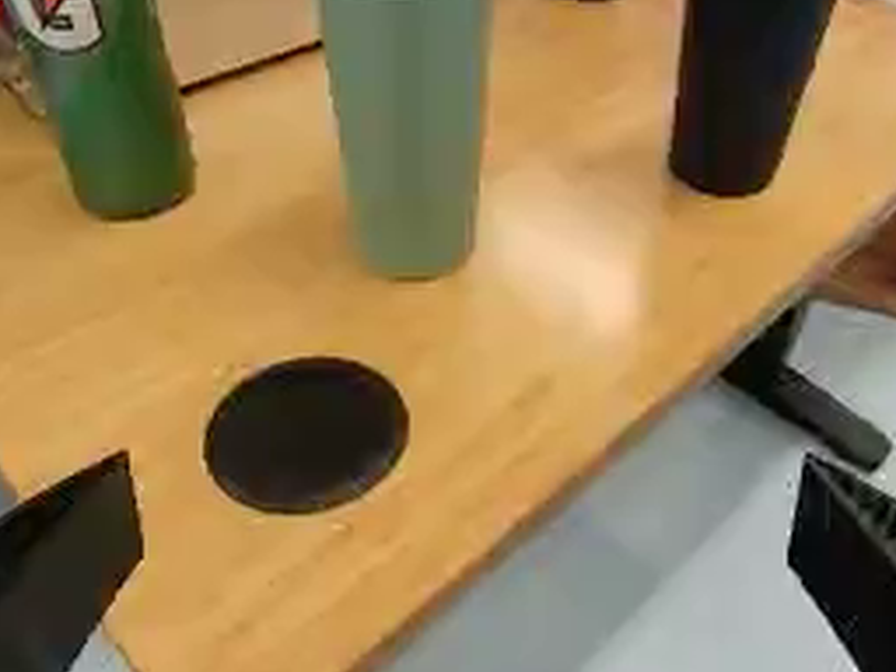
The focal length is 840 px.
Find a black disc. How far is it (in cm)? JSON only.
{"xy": [309, 435], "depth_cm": 37.8}
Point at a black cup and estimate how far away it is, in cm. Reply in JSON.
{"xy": [754, 40], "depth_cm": 46.5}
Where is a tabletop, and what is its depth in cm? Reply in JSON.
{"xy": [526, 341], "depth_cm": 43.3}
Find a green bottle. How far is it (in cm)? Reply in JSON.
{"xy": [96, 40], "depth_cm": 43.8}
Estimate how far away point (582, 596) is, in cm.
104.0
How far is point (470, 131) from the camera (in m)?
0.424
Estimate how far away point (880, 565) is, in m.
0.146
